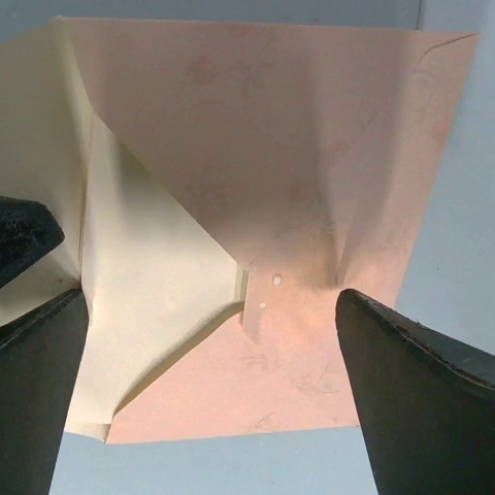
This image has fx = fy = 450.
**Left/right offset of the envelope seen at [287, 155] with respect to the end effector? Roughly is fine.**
23 millimeters right.

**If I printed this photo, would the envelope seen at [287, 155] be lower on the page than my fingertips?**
No.

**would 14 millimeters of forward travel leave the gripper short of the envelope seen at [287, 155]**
Yes.

